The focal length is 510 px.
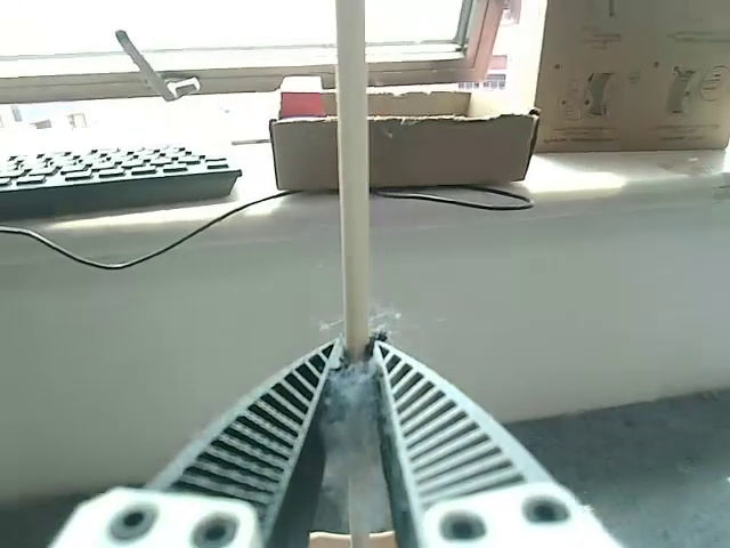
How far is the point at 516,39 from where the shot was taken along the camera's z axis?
455 millimetres

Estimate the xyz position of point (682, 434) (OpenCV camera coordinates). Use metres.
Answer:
(0.326, 0.164, 0.529)

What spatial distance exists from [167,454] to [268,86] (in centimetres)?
47.8

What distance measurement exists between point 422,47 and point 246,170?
0.44m

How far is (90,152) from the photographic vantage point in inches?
15.56

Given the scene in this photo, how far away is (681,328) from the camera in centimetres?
52.0

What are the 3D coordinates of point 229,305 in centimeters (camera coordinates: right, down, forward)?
(-10.8, 2.5, 41.2)

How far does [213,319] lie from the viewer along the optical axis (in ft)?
1.36

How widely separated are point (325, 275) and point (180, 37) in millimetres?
448

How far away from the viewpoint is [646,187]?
40.7 centimetres

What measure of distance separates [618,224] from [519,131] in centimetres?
14.8

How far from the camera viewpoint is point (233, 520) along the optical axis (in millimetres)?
73

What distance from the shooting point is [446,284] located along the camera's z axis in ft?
1.45

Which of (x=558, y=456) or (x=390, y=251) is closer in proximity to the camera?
(x=390, y=251)

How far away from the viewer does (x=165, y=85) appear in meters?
0.62

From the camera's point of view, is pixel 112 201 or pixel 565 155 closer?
pixel 112 201

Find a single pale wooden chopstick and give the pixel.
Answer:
(351, 171)

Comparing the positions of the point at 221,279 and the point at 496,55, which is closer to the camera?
the point at 221,279
